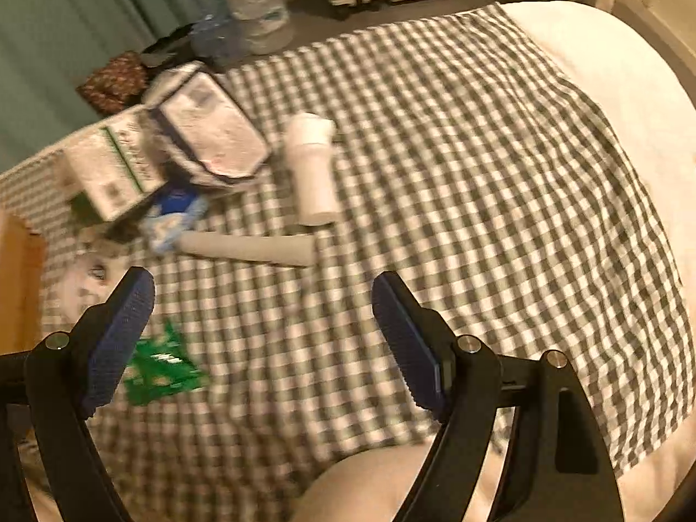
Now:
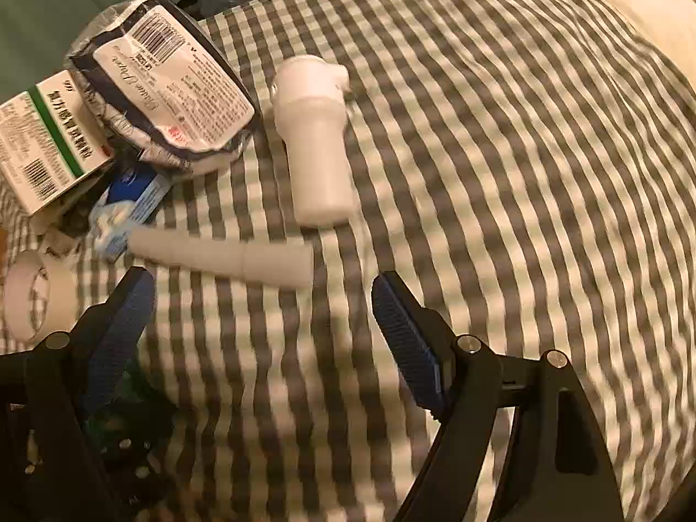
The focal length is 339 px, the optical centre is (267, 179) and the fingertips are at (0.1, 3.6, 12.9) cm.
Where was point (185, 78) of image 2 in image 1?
[222, 126]
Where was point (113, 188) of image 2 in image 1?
[165, 204]
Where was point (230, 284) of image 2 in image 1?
[255, 267]
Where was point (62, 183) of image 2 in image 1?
[129, 199]
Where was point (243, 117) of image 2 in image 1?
[262, 155]
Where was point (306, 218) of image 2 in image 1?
[307, 221]
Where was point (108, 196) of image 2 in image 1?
[161, 210]
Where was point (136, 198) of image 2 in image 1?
[184, 211]
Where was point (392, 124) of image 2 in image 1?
[363, 158]
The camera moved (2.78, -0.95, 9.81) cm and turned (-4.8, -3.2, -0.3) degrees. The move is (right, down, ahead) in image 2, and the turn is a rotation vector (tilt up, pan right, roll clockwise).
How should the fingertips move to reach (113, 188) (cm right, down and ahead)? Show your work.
Match in image 1: (165, 204)
Lens distortion: too large to triangulate
Estimated depth ~ 21.8 cm
Right of the camera ~ -10.7 cm
Down from the camera ~ 0.7 cm
Offset = (right, down, depth) - fingertips = (-10.7, 0.7, 21.8) - (0.1, 3.6, 12.9) = (-10.8, -2.9, 8.9) cm
Between the fingers? no
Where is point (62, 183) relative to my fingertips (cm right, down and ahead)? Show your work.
Match in image 1: (129, 199)
Lens distortion: too large to triangulate
Estimated depth ~ 19.4 cm
Right of the camera ~ -13.5 cm
Down from the camera ~ 0.3 cm
Offset = (right, down, depth) - fingertips = (-13.5, 0.3, 19.4) - (0.1, 3.6, 12.9) = (-13.6, -3.3, 6.5) cm
Between the fingers? no
